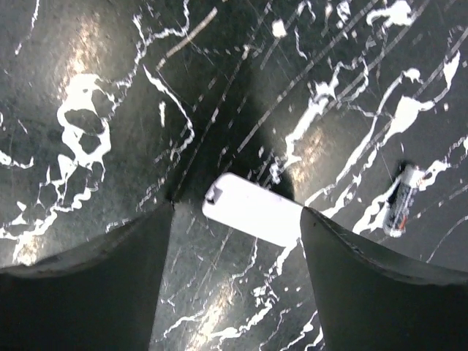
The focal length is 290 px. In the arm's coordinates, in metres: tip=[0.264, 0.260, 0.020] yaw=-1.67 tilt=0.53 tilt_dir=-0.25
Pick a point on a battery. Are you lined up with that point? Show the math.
Battery: pixel (413, 175)
Where the gripper would land: (233, 214)
Error right in the picture ~ 0.100 m
Error up in the picture ~ 0.017 m
Picture right, in the arm's axes = (cos(yaw), sin(yaw)) = (cos(-1.67), sin(-1.67)) = (-0.099, -0.995)
Picture up, in the arm's axes = (-sin(yaw), cos(yaw)) = (0.995, -0.099)
Move = error right * picture right + error up * picture up = 0.100 * (-0.099, -0.995) + 0.017 * (0.995, -0.099) = (0.007, -0.101) m
New position = tip + move = (0.264, 0.260) + (0.007, -0.101) = (0.271, 0.159) m
Length of the move = sqrt(0.007**2 + (-0.101)**2) = 0.101 m
Lined up (within 0.02 m)? 0.101 >= 0.02, so no
